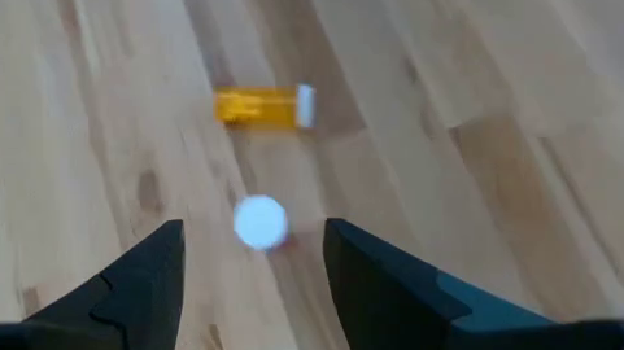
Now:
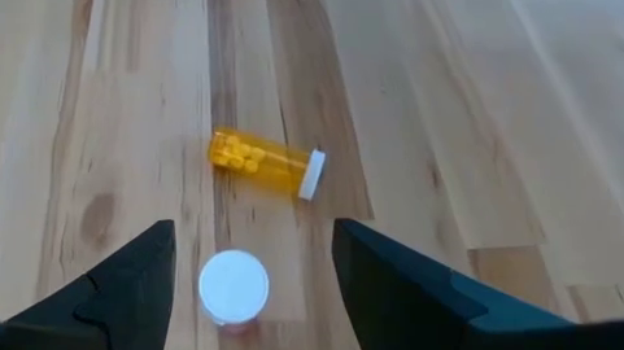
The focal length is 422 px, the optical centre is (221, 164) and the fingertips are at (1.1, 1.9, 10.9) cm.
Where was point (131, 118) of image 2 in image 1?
[145, 99]
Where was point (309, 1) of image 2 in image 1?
out of view
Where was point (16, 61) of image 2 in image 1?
[34, 80]
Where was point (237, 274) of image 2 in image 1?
[261, 215]
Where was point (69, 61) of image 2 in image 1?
[75, 64]
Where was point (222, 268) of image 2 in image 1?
[250, 212]
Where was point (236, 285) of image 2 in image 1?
[263, 224]
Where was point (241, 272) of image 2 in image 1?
[264, 213]
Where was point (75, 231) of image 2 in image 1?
[136, 206]
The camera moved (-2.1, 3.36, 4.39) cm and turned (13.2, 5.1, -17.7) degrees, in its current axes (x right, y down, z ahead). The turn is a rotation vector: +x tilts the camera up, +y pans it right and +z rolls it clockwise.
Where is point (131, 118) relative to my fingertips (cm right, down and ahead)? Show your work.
Match in image 1: (145, 99)
Lens distortion: small
Corrected for the turn = (145, 99) rotated by (-13.2, -5.1, 17.7) degrees = (116, 169)
Shift in y = 169 - 118 = 51 px
Pixels from centre = 169 - 164 = 5 px
Depth = (focal length * move down - pixels from centre * move ahead) / shift = (422 * 3.36 - 5 * 4.39) / 51 = (1417.92 - 21.95) / 51 = 1395.97 / 51 = 27.4 cm
Right of the camera = (x - centre x) * depth / focal length = (131 - 221) * 27.4 / 422 = -5.8 cm
Down from the camera = (y - centre y) * depth / focal length = (118 - 164) * 27.4 / 422 = -3.0 cm
Offset = (right, down, depth) - fingertips = (-5.8, -3.0, 27.4) - (1.1, 1.9, 10.9) = (-6.9, -4.9, 16.5) cm
Would the fingertips close on that exact spot? no
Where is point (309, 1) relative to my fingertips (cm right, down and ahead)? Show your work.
Match in image 1: out of view, so can't triangulate
Estimated depth ≈ 31.3 cm
Right of the camera = (x - centre x) * depth / focal length = (309 - 221) * 31.3 / 422 = 6.5 cm
Down from the camera = (y - centre y) * depth / focal length = (1 - 164) * 31.3 / 422 = -12.1 cm
Offset = (right, down, depth) - fingertips = (6.5, -12.1, 31.3) - (1.1, 1.9, 10.9) = (5.4, -14.0, 20.4) cm
Would the fingertips close on that exact spot? no
